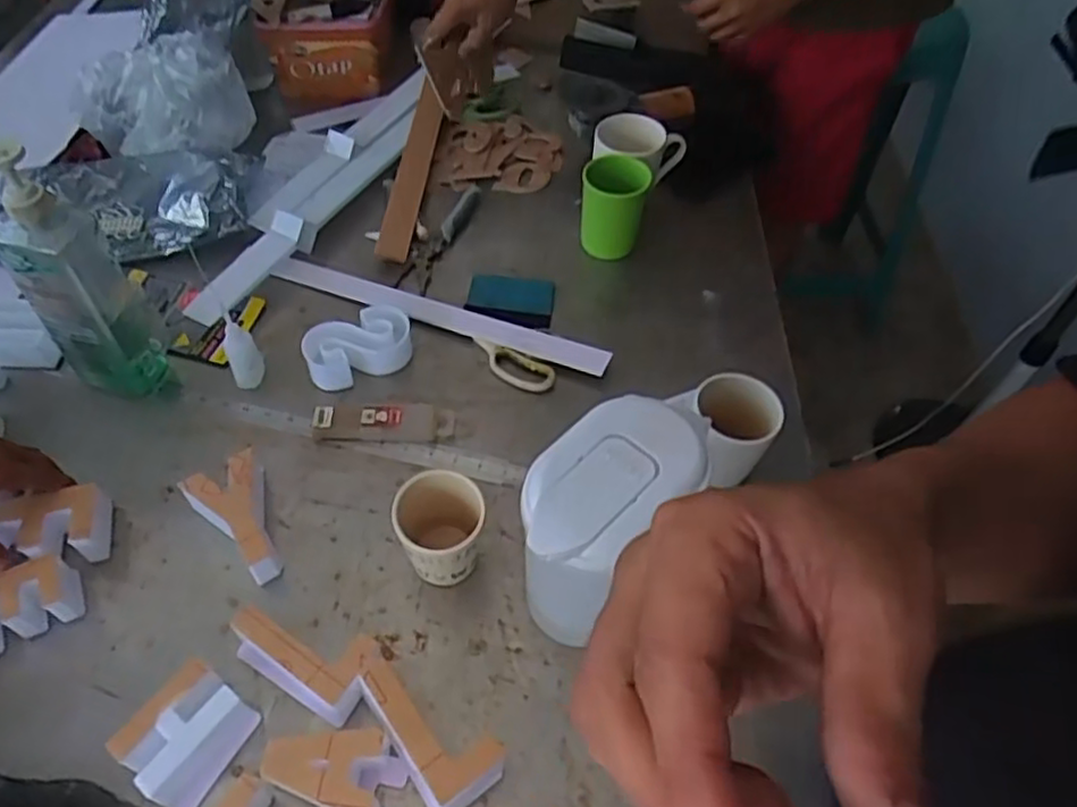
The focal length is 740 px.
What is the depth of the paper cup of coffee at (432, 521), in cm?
63.0
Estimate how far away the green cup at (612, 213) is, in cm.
87.4
